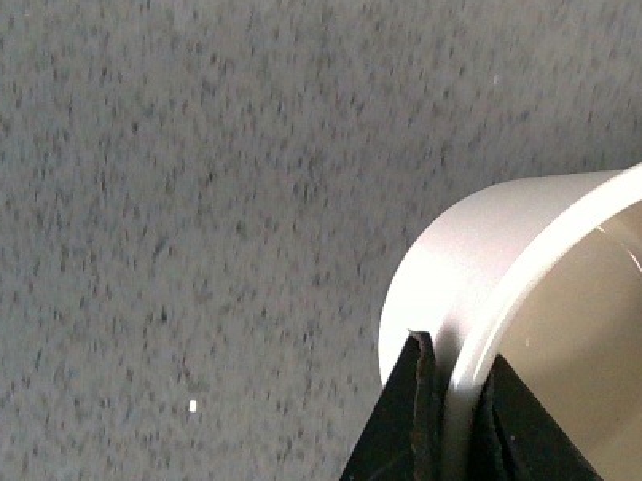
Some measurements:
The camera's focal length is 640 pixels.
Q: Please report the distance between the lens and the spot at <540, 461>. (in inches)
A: 2.8 inches
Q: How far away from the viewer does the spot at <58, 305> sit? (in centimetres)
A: 23.0 centimetres
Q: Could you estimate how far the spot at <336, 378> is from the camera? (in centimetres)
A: 22.2 centimetres
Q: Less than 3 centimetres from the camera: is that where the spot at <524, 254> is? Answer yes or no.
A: No
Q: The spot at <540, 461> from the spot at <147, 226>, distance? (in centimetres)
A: 18.3 centimetres
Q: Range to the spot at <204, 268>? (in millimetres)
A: 228 millimetres
